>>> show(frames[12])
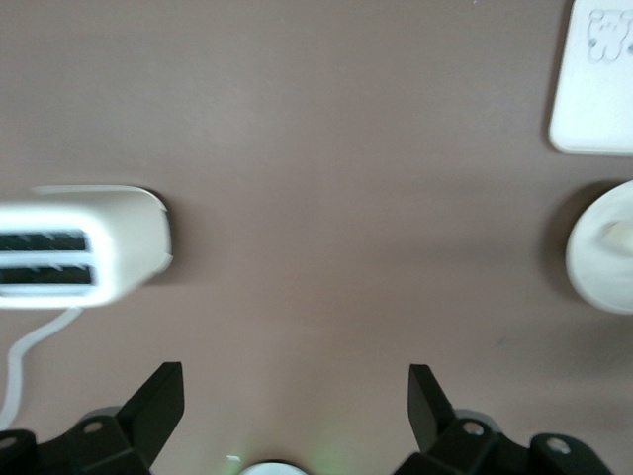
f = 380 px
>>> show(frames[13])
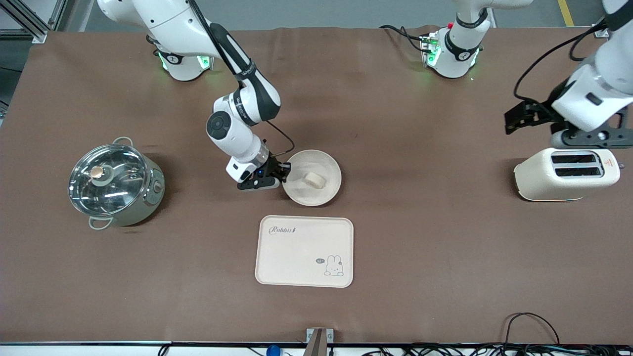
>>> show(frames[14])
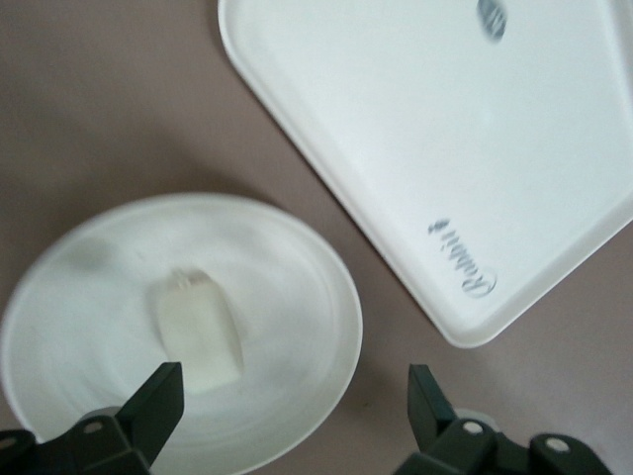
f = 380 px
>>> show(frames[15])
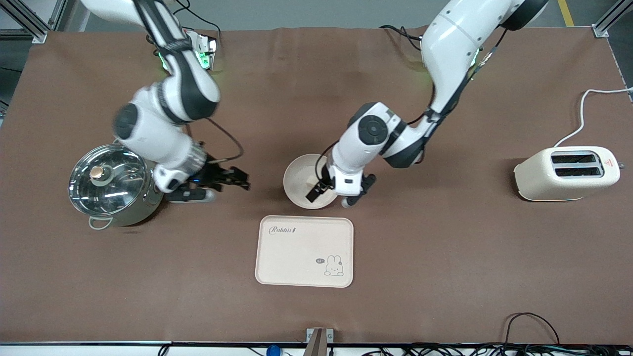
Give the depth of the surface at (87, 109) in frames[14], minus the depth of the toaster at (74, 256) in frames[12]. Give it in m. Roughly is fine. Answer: -0.27m
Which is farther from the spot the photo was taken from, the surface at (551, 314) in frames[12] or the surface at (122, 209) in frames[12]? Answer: the surface at (551, 314) in frames[12]
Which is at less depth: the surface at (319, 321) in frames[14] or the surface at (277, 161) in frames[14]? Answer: the surface at (277, 161) in frames[14]
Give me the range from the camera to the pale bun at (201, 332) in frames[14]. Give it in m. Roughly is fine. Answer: 0.24m
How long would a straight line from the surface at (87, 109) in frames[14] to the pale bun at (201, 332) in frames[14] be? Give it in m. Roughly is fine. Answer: 0.14m
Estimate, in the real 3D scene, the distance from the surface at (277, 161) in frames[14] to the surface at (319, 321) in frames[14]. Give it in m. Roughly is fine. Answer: 0.11m
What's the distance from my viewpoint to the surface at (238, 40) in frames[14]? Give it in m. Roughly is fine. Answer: 0.19m
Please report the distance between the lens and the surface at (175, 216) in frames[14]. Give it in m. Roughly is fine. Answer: 0.21m
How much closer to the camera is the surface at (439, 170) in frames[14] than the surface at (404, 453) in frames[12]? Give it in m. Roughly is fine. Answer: 0.43m
